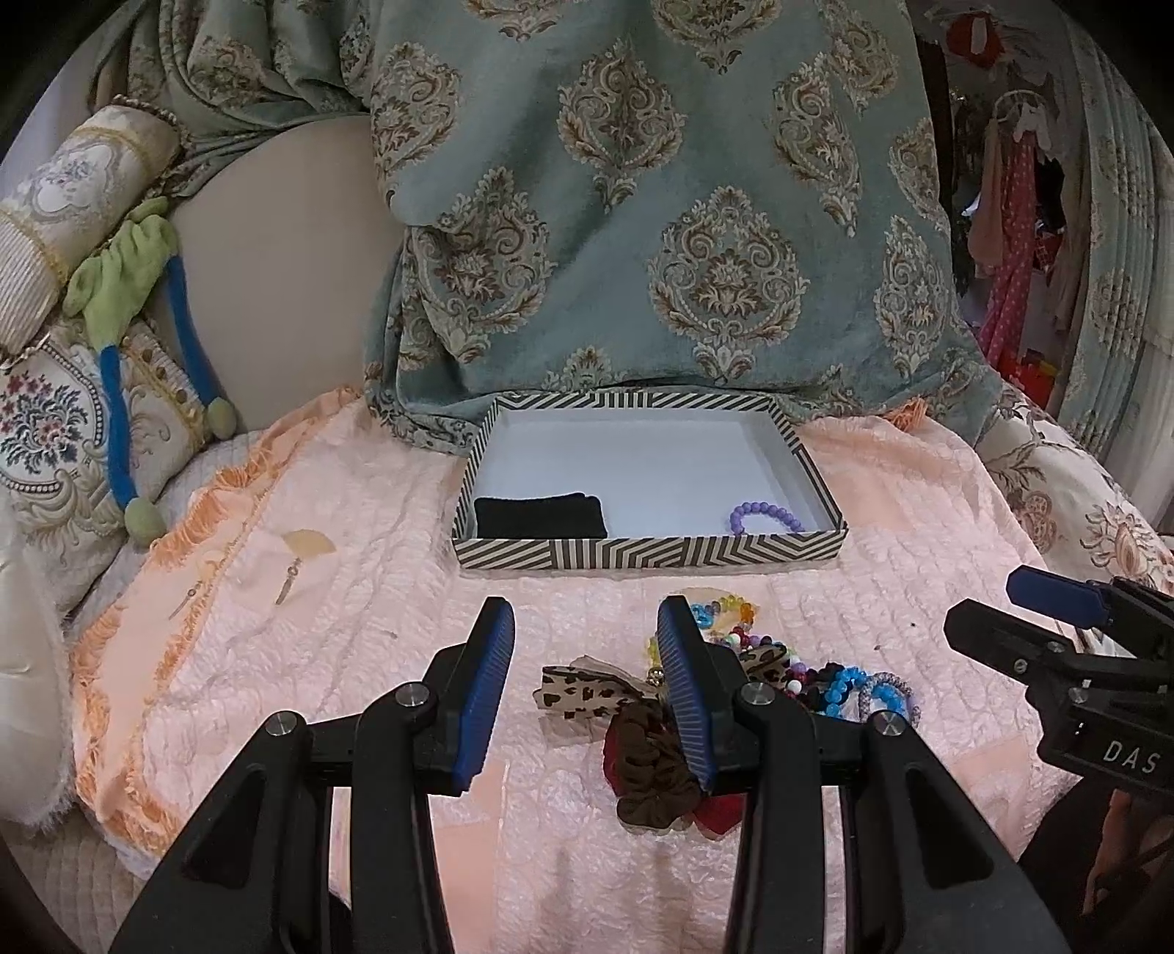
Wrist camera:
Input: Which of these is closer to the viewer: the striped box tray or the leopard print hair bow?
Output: The leopard print hair bow.
